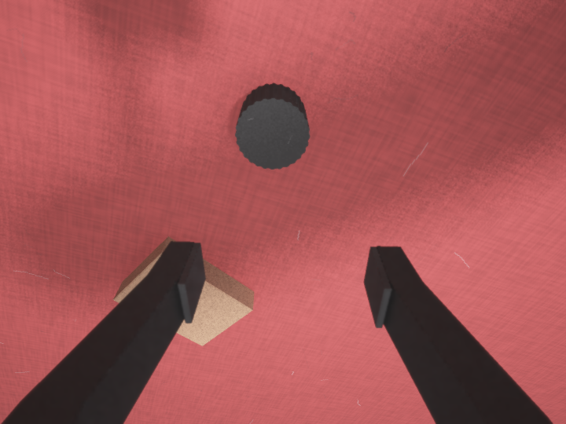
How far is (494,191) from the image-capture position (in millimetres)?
238

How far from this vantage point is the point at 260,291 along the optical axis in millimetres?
293

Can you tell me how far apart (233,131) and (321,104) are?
0.057 metres

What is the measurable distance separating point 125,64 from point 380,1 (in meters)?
0.143

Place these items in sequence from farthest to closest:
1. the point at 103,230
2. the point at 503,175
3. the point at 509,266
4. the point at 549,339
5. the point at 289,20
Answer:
the point at 549,339
the point at 509,266
the point at 103,230
the point at 503,175
the point at 289,20

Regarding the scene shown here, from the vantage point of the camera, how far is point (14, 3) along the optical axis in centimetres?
17.1

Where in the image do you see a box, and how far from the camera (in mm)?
[213,304], 269 mm

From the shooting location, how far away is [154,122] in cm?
20.7

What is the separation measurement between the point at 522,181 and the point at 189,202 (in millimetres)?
236

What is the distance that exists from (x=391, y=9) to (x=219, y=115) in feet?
0.363

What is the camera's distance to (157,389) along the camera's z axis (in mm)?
381

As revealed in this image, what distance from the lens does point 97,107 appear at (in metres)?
0.201

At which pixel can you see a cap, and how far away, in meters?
[273,127], 0.177 meters

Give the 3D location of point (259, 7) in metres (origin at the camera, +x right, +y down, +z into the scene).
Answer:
(-0.012, -0.106, 0.174)

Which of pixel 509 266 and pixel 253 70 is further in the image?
pixel 509 266

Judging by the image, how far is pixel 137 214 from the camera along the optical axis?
0.246 m

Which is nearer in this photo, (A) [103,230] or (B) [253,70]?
(B) [253,70]

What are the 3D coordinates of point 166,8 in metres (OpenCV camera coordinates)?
(-0.060, -0.106, 0.173)

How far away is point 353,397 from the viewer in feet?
1.300
